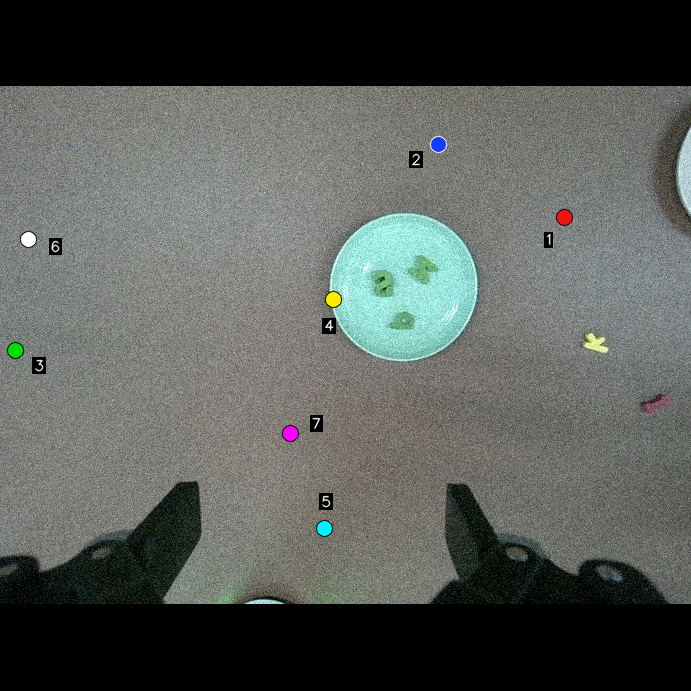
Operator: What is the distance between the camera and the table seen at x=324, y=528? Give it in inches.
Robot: about 26.4 inches
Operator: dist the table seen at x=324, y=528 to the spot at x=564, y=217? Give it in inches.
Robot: about 23.0 inches
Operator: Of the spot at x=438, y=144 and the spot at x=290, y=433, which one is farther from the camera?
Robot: the spot at x=290, y=433
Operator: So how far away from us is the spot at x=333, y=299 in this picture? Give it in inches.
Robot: about 22.7 inches
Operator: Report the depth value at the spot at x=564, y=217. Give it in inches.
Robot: about 22.2 inches
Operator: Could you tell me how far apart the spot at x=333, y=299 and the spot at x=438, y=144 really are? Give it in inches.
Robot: about 9.8 inches
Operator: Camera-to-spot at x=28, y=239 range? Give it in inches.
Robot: about 24.0 inches
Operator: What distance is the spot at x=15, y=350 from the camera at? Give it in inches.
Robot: about 25.3 inches
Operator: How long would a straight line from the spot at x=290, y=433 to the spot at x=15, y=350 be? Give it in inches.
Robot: about 17.5 inches
